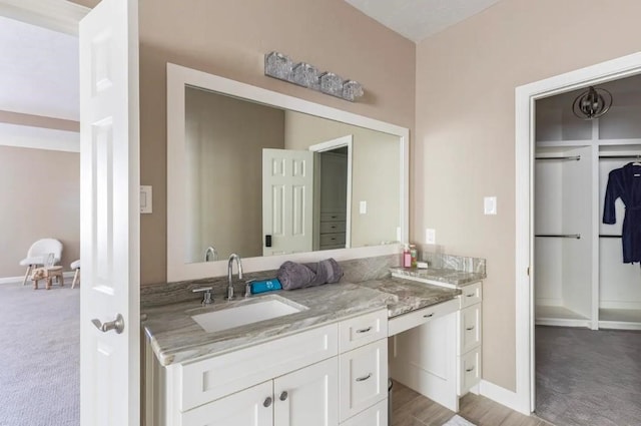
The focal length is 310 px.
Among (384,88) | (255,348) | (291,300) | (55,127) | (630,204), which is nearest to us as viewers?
(255,348)

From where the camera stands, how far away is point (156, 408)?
3.97 feet

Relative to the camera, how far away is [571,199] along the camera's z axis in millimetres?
3803

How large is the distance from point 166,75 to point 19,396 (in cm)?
247

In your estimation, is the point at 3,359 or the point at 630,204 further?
the point at 630,204

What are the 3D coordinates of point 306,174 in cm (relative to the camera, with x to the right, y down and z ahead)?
(-9, -26, 212)

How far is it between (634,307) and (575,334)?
41.5 inches

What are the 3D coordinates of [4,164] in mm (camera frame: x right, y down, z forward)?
(-5686, -865, 5648)

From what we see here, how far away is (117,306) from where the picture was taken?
109 centimetres

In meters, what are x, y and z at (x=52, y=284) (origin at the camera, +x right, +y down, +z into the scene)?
(-4.76, 1.26, 5.57)

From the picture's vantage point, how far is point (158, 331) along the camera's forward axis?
3.81 feet

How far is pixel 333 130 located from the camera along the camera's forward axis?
2.19 metres

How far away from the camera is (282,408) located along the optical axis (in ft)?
4.02

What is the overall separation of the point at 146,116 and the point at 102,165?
0.38m

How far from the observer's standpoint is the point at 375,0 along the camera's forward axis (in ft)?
7.14

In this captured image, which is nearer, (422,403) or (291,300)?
(291,300)

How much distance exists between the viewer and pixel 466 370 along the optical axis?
212 centimetres

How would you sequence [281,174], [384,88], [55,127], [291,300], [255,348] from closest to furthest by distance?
[255,348] → [291,300] → [281,174] → [384,88] → [55,127]

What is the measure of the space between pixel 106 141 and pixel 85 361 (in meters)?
0.90

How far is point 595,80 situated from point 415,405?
2.29 metres

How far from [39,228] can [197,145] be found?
639 centimetres

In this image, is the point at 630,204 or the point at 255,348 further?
the point at 630,204

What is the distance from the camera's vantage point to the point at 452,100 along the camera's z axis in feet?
8.09
